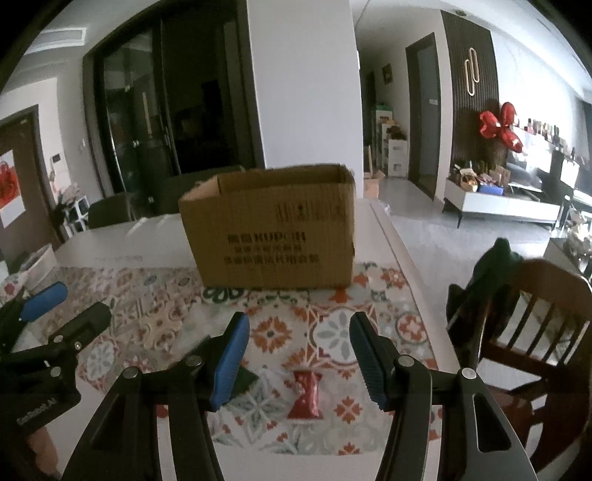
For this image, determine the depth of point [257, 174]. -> Maybe 14.9 inches.
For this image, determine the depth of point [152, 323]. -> Maybe 11.5 inches.
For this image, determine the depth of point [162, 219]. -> Maybe 25.7 inches.
